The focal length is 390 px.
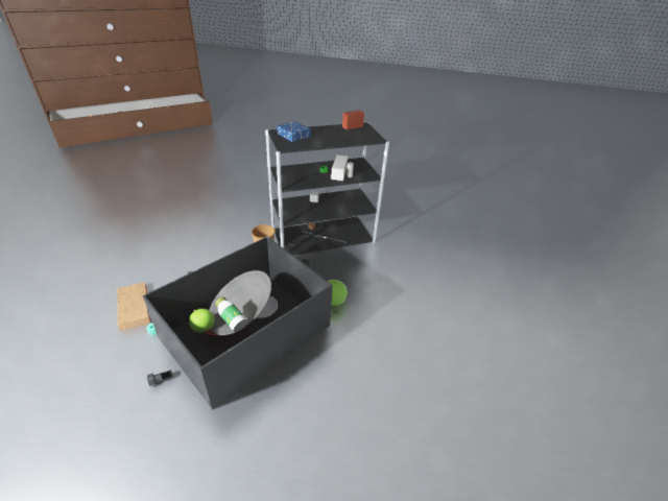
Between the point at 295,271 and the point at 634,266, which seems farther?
the point at 634,266

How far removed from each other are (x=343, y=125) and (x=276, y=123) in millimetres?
1234

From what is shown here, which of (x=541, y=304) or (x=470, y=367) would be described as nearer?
(x=470, y=367)

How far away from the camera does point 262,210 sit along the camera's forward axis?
1.652 m

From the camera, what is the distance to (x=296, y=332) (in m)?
1.053

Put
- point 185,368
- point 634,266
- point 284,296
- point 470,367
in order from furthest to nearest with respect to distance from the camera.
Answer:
point 634,266
point 284,296
point 470,367
point 185,368

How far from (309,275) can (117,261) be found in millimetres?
727

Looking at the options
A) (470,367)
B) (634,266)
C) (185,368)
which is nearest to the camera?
(185,368)

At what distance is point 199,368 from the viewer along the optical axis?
846 mm

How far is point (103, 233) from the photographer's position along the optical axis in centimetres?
147.6

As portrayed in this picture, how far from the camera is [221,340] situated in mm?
1107

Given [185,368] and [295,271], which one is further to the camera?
[295,271]

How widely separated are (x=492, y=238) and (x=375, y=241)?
0.486 metres

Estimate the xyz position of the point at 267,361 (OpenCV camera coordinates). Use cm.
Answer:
(-17.5, 29.4, 102.0)

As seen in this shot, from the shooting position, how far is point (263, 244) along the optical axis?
122.8cm

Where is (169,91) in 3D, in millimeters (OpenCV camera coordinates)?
(-966, -935, 2263)

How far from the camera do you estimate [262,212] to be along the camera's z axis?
163.9cm

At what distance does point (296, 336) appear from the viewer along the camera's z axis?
1064 mm

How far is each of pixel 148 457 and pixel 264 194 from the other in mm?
1152

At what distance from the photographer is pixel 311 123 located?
2.461 metres

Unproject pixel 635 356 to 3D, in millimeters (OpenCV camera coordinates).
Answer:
(887, 312, 1135)

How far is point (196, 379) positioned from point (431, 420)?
58.3 cm

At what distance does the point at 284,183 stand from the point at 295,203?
6.62 inches
